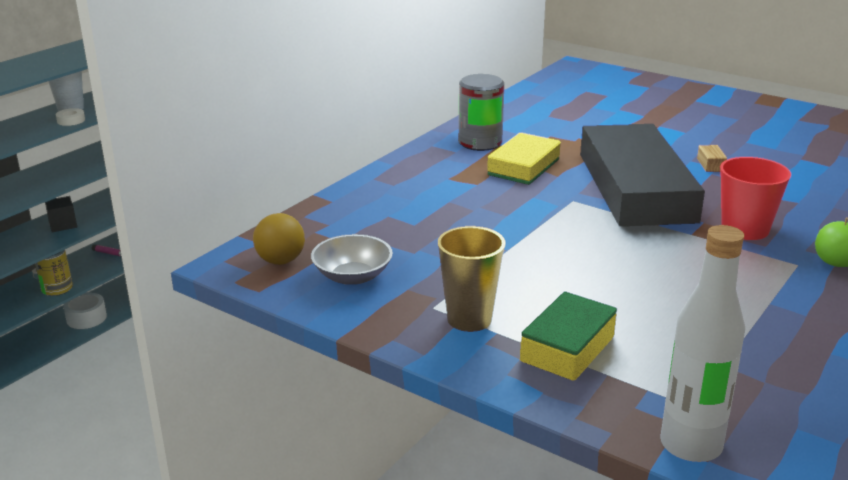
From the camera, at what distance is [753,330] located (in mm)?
1106

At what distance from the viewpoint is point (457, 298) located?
1084 millimetres

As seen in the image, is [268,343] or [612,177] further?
[268,343]

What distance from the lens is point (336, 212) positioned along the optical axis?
137.8cm

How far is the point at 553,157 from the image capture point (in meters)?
1.513

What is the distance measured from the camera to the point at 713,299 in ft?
2.758

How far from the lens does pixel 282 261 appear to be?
122.3cm

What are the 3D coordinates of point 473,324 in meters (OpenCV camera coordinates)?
(0.057, 0.097, 1.100)

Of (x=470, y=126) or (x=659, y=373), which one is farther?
(x=470, y=126)

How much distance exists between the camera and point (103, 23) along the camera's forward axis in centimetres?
112.0

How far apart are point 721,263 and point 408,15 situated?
933 mm

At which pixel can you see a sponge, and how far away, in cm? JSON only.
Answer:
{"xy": [568, 335], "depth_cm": 102.9}

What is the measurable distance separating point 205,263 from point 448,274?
1.180 ft

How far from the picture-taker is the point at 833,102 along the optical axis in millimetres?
3902

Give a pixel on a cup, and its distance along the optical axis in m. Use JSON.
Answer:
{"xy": [470, 275], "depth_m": 1.060}

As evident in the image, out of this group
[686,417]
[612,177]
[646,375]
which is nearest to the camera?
[686,417]

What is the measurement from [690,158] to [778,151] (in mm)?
153

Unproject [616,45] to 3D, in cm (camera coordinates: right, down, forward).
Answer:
(90.6, -91.5, 449.7)

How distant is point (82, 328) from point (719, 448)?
1.931 metres
